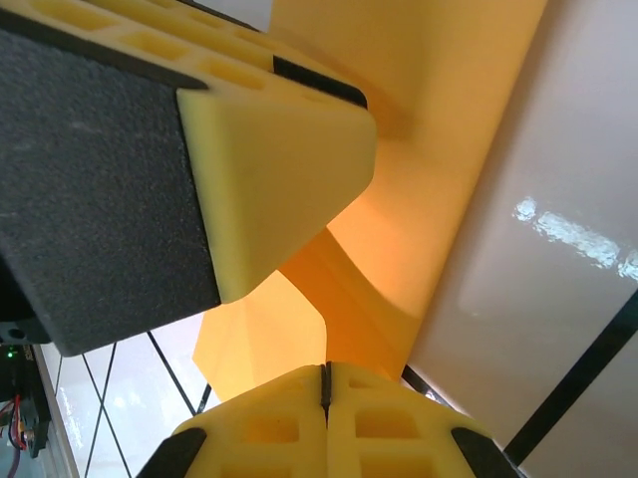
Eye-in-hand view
Estimate the camera's range to the paper @ (x=439, y=149). Answer: Approximately 3.4 inches.
Depth to point (x=523, y=27), please. Answer: The camera is 3.1 inches from point (x=523, y=27).
What is the direct line distance between the paper @ (x=439, y=149) and point (x=523, y=27)? Answer: I get 1.1 inches.
Checking: how far is point (x=57, y=29) from my camera right now? Answer: Around 1.9 inches.
Estimate the camera's range to point (x=513, y=94). Answer: Close to 3.3 inches.
How far back from the lens is point (x=354, y=157)? Answer: Approximately 2.9 inches.
Point (x=512, y=367) is how far from the camera? Answer: Around 3.4 inches.
